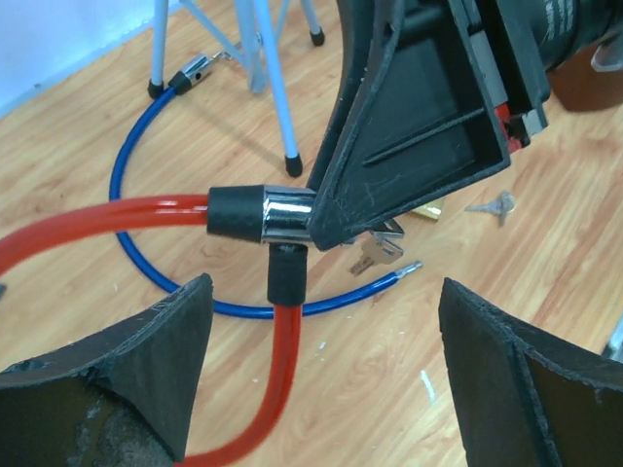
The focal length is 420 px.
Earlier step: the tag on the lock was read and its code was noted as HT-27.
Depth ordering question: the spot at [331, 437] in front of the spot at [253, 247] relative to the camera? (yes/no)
Yes.
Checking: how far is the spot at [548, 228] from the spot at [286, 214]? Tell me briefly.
0.404 metres
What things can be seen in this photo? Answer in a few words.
Red and blue cable locks, keys, light blue metal legs, black gripper
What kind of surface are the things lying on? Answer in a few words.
A light wood-look surface
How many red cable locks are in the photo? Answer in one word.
One
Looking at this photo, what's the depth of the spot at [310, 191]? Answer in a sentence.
The spot at [310, 191] sits about 0.172 metres away.
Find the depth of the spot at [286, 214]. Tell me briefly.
Roughly 0.164 metres.
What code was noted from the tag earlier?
The code noted from the tag was HT-27.
